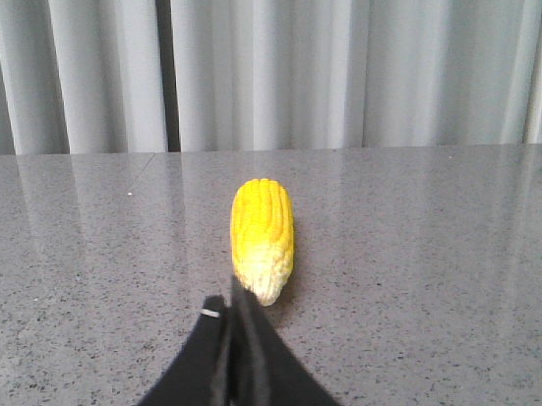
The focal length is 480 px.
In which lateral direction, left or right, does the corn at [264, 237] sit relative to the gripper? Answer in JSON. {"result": "right"}
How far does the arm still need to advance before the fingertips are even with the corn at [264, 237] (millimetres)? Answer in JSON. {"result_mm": 201}
